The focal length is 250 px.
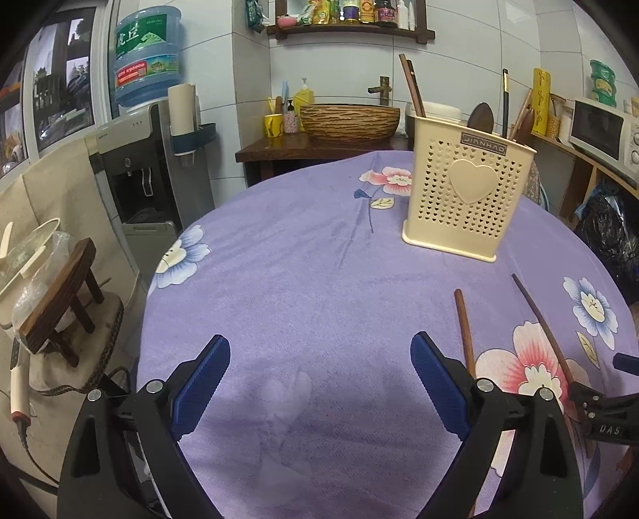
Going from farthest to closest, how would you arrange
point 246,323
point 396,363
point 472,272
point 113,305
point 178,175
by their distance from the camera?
1. point 178,175
2. point 113,305
3. point 472,272
4. point 246,323
5. point 396,363

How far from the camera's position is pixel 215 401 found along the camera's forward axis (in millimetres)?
146

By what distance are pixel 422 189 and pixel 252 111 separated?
0.892m

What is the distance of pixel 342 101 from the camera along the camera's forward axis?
3.192ft

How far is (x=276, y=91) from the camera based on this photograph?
96.2 cm

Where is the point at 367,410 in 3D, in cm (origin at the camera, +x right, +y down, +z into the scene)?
(3.2, 9.6, 14.3)

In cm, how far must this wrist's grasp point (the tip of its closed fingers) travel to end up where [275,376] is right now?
6.5

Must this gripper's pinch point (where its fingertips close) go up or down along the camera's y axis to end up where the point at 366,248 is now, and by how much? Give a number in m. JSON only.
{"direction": "up", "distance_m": 0.057}

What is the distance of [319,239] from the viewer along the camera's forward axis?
29.5 cm

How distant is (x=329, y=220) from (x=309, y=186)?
5.03 inches

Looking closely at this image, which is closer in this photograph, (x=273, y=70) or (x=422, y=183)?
(x=422, y=183)

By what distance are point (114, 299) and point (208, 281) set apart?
0.347 metres

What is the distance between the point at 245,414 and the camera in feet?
0.460

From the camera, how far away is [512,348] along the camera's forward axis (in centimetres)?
16.5

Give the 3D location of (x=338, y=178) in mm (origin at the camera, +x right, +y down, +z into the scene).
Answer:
(34, -174, 456)

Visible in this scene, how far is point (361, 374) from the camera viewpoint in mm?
165

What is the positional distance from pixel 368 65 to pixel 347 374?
1.233 metres

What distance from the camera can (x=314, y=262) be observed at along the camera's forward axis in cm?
26.3

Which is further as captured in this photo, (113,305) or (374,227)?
(113,305)

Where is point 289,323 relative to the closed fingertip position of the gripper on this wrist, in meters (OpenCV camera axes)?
(-0.026, 0.012, 0.072)

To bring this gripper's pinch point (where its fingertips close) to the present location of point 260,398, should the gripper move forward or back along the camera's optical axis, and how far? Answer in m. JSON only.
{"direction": "forward", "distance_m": 0.020}

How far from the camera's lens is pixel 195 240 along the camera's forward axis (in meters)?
0.295

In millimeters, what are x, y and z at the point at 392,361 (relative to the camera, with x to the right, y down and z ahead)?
(55, 71, 172)

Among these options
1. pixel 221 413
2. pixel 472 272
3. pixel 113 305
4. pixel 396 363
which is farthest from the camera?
pixel 113 305

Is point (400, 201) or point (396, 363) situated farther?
point (400, 201)

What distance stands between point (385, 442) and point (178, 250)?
307 mm

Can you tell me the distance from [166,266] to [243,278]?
113mm
